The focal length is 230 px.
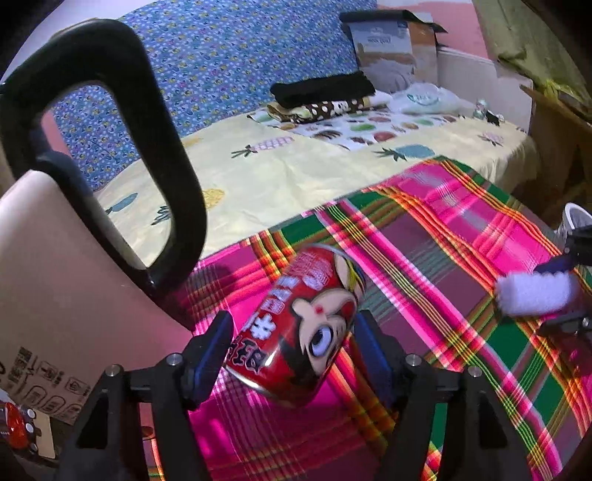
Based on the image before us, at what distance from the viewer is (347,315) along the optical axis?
0.11 meters

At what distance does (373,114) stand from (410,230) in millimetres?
796

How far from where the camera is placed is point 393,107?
0.74 meters

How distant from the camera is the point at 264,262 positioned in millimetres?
192

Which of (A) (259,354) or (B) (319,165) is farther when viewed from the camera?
(B) (319,165)

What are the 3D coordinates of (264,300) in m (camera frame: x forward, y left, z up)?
(0.118, 0.015, -0.024)

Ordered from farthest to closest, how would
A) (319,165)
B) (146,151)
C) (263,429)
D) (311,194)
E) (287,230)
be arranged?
(319,165), (311,194), (287,230), (263,429), (146,151)

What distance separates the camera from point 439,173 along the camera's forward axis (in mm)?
239

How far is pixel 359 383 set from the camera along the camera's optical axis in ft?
0.39

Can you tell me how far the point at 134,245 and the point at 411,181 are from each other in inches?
19.75

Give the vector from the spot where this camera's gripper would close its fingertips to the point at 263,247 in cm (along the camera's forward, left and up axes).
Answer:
(7.2, 2.5, 4.1)

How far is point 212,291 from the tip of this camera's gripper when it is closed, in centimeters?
8.6

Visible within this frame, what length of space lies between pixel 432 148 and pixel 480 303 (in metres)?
0.53

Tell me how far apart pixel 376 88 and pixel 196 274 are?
137.2 centimetres

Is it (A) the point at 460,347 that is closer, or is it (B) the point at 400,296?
(A) the point at 460,347

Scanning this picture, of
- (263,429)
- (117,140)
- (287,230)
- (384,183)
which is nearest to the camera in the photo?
(263,429)

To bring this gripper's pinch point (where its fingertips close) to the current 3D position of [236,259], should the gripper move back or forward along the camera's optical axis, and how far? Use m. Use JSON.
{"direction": "forward", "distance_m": 0.069}

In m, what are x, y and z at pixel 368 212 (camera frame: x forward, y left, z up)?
(0.208, -0.073, 0.040)

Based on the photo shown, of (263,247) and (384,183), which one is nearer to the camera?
(263,247)

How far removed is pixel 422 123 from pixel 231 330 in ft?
2.93

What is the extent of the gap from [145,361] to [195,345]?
0.04 meters

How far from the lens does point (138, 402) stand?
5.9 centimetres

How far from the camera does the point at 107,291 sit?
0.08 meters

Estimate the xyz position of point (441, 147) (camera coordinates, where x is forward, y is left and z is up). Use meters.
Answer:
(0.476, -0.409, 0.297)

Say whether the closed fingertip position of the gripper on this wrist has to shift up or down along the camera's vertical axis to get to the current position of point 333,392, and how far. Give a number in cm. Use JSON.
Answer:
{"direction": "down", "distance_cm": 4.7}

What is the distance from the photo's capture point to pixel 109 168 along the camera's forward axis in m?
0.77

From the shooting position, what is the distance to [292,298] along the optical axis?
111 millimetres
